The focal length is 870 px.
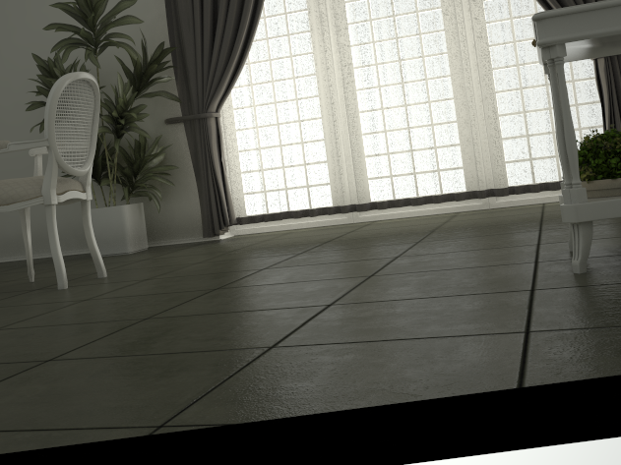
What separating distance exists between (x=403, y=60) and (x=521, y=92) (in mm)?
826

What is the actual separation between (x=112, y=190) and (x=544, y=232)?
11.0 feet

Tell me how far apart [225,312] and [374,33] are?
3852 millimetres

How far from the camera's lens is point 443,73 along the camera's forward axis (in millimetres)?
5995

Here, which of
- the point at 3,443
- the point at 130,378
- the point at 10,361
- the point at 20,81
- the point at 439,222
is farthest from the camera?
the point at 20,81

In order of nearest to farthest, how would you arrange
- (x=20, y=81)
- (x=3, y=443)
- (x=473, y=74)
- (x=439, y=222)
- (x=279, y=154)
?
(x=3, y=443) → (x=439, y=222) → (x=473, y=74) → (x=279, y=154) → (x=20, y=81)

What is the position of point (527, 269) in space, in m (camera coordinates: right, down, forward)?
(0.71, 0.12, 2.94)

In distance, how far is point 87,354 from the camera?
230cm

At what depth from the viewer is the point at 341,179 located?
6.26 metres

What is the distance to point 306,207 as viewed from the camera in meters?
6.44

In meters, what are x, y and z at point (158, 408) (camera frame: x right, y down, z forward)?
(-0.28, 0.33, 1.64)

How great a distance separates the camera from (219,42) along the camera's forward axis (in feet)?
20.3

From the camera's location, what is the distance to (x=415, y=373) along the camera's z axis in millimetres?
1691

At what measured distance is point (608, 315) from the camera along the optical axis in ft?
6.67

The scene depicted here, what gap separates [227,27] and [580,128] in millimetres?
2534

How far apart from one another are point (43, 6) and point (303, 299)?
501 cm

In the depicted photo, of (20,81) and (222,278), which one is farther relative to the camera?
(20,81)

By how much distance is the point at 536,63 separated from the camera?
5.91 meters

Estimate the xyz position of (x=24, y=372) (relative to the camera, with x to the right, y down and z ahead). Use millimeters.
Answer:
(-708, 345, 2151)

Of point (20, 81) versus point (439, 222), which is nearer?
point (439, 222)

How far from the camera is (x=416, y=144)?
614 centimetres

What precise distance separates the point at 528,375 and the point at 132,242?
4.97 m

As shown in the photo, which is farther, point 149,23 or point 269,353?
point 149,23
